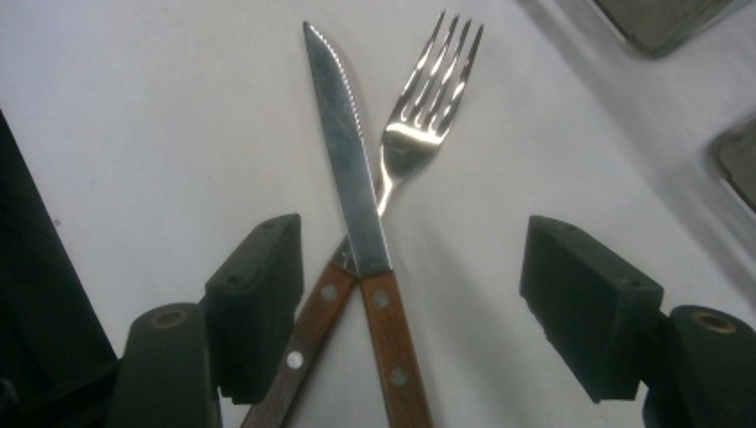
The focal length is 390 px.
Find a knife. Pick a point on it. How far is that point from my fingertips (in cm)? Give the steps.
Where the fingertips would meet: pixel (408, 237), depth ~ 11.2 cm
Knife: pixel (405, 400), depth ~ 13.5 cm
Ahead = object depth - fingertip depth = 13.5 - 11.2 = 2.3 cm
Right of the fingertips ~ 0.1 cm
Down from the fingertips ~ 5.9 cm
Straight-line distance = sqrt(ahead**2 + right**2 + down**2) = sqrt(2.3**2 + 0.1**2 + 5.9**2) = 6.3 cm
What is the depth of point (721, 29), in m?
0.156
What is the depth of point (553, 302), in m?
0.085
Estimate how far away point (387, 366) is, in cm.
13.7
